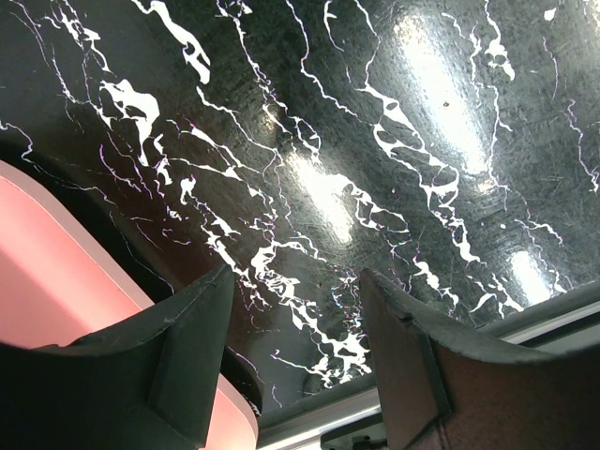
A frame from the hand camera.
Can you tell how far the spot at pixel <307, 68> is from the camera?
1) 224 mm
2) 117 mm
1
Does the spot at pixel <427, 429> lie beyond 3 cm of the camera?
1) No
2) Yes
2
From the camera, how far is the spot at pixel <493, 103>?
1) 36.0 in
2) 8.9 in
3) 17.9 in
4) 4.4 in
2
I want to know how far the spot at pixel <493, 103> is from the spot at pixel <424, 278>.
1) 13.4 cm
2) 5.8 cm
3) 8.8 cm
1
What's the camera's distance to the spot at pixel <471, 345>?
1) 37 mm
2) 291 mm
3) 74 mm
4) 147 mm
3
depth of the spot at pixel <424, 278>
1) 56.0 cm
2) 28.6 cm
2
